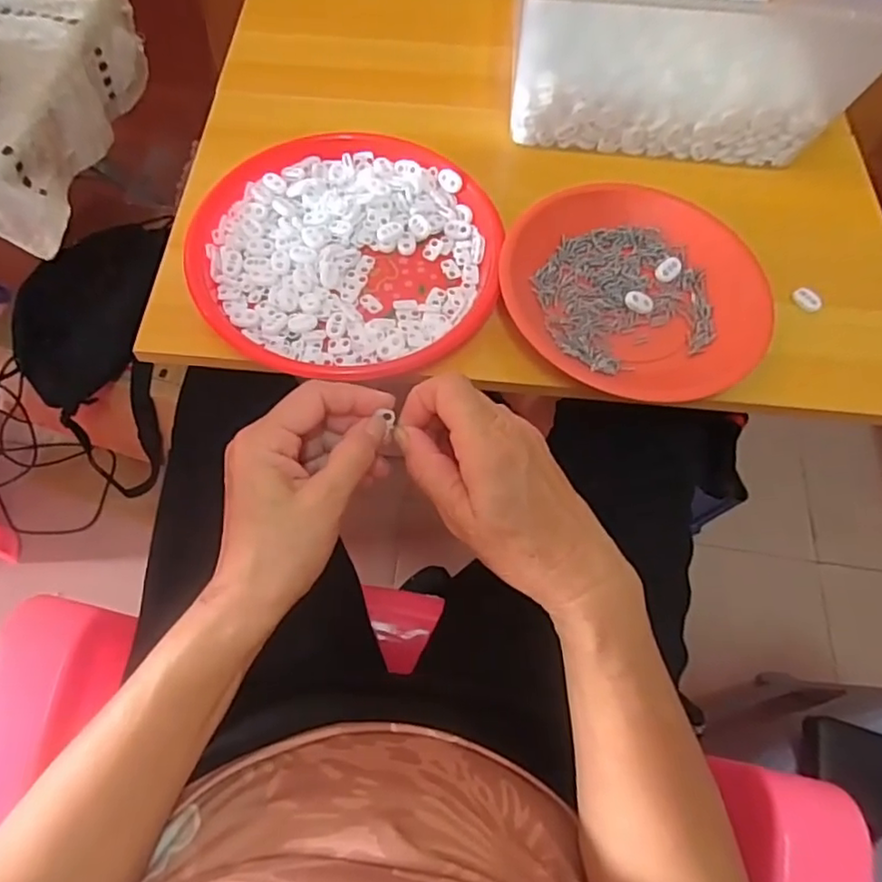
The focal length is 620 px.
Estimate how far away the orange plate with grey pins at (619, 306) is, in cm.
47.0
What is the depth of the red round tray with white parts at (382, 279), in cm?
49.5
